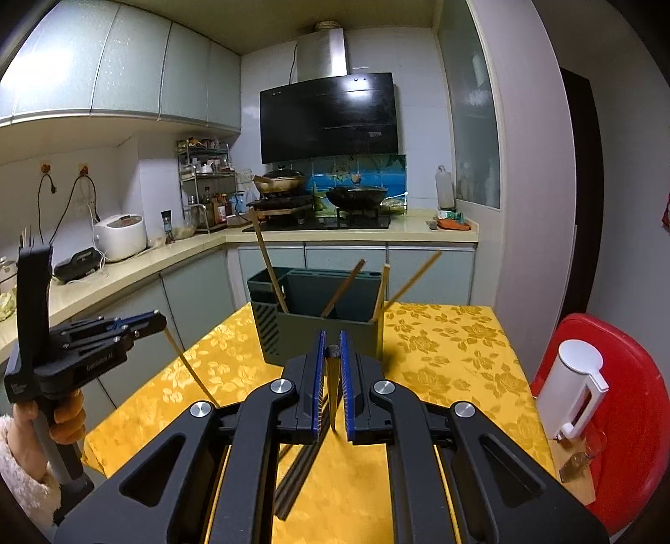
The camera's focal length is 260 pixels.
Need the camera-distance difference: the point at (151, 126) minus the point at (274, 301). Give it in centimetres. Leave out the unit. 52.6
Depth check: which is nearer the camera, the point at (137, 327) or the point at (318, 56)? point at (137, 327)
what depth is the point at (546, 232) at
Give it in centimetres. Leave out the unit. 61.8
Given the point at (423, 196) and the point at (367, 193), return the one closer to the camera. point at (367, 193)
Checking: how far is the point at (137, 327) from the point at (546, 232), in centimetres? Leave out the unit. 99.6
Q: distance between the point at (423, 196) and the point at (274, 301), in centimetres? Leave out the unit. 134.2
